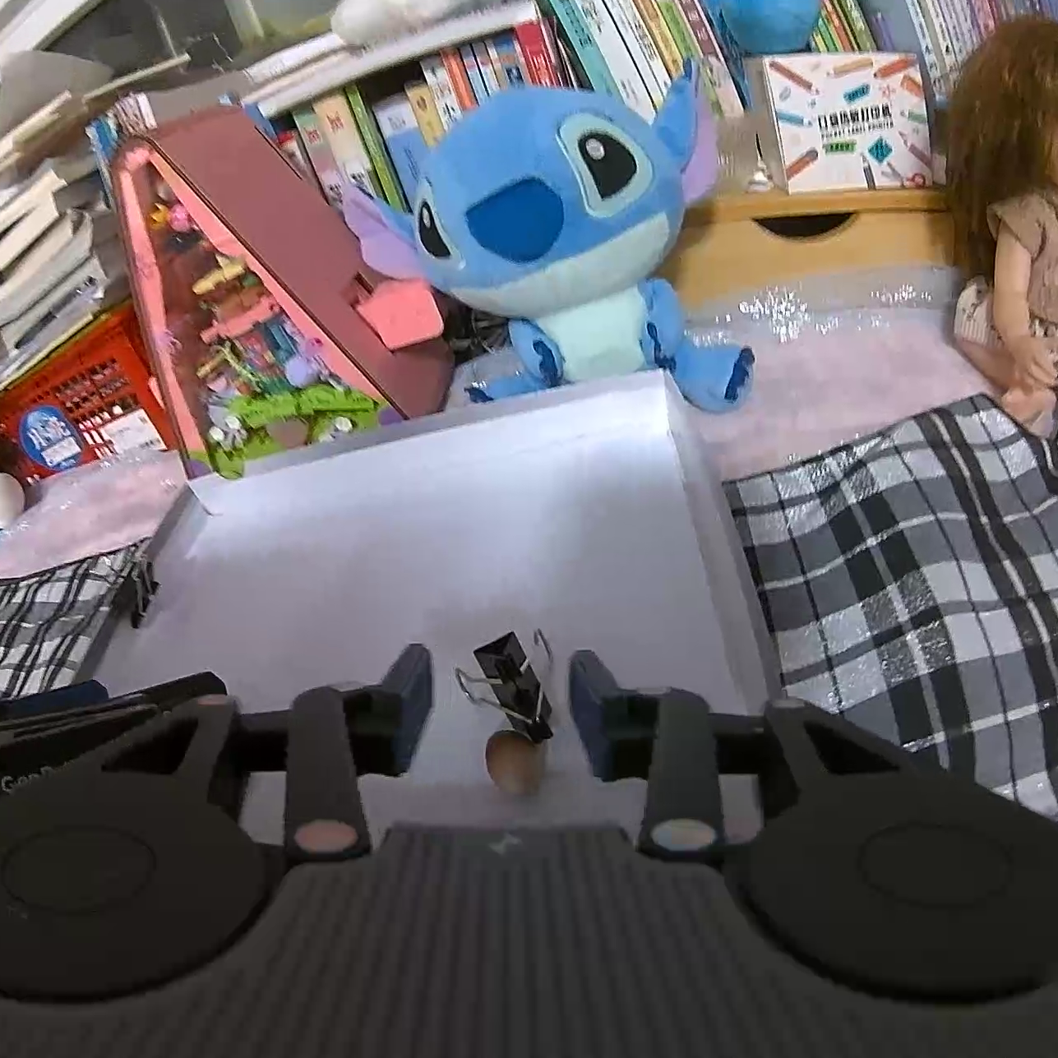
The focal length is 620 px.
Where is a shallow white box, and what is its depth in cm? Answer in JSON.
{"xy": [570, 514], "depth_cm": 27.7}
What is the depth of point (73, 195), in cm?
33.5
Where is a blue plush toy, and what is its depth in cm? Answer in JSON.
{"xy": [552, 199], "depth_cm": 25.0}
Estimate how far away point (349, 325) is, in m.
0.331
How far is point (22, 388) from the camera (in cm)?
43.8
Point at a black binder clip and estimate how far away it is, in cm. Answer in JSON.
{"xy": [506, 670], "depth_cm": 19.0}
